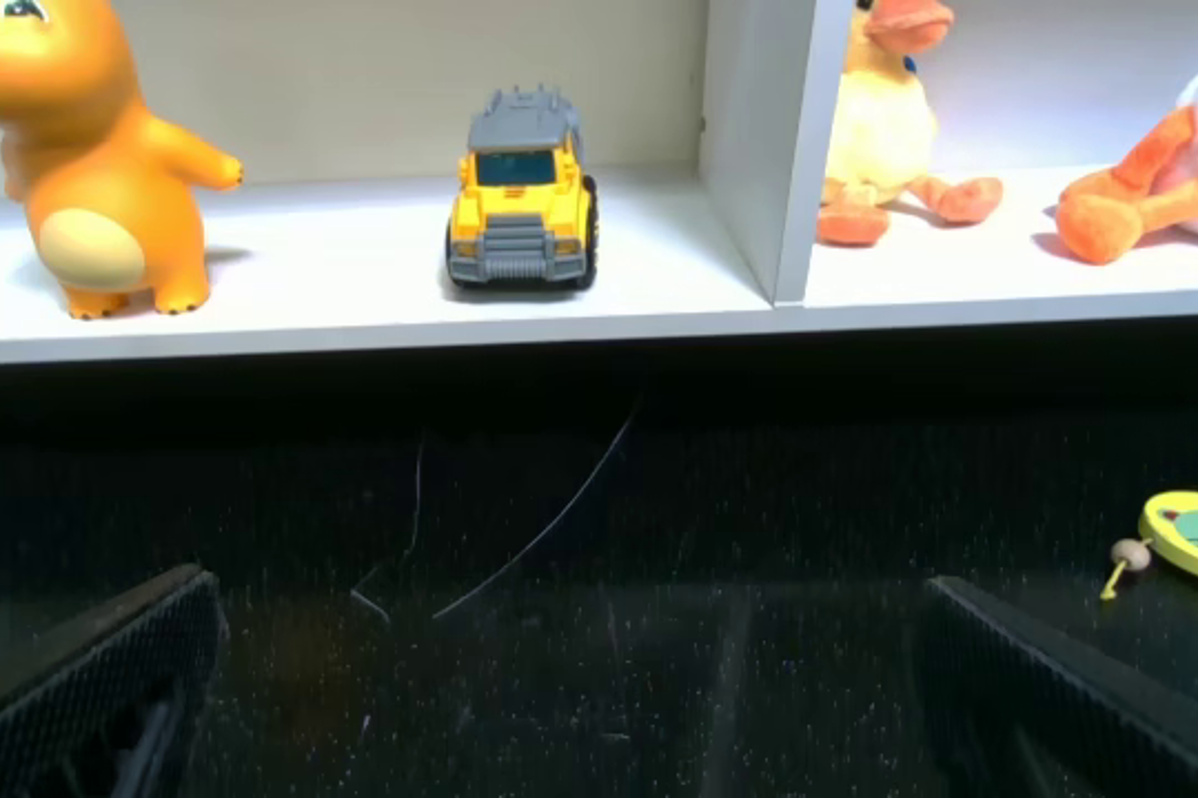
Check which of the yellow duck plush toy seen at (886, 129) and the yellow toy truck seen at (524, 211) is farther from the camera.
the yellow duck plush toy
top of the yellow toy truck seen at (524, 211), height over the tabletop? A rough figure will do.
17 cm
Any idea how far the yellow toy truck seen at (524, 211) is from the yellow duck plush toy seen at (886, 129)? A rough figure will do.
19 cm
